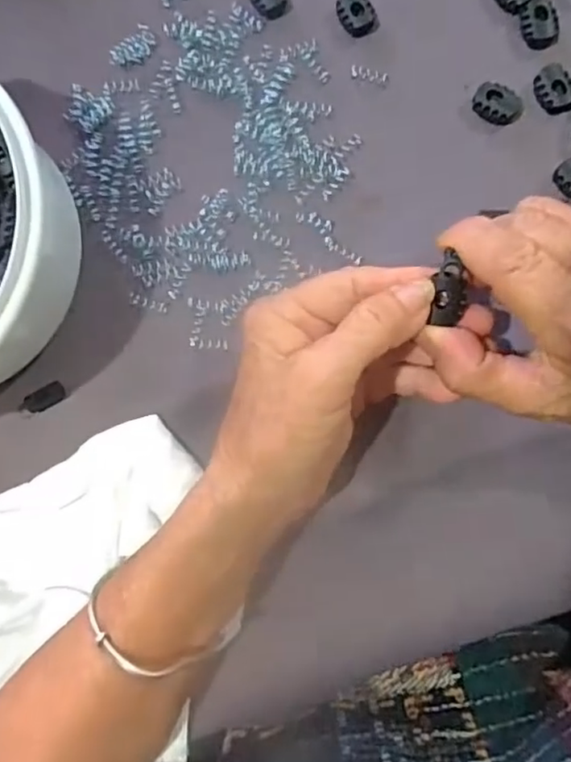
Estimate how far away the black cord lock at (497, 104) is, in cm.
28.8
